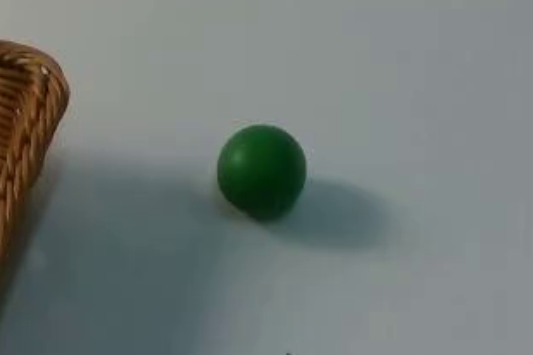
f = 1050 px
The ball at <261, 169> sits 50 centimeters from the camera.
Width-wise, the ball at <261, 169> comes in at 4 centimeters.
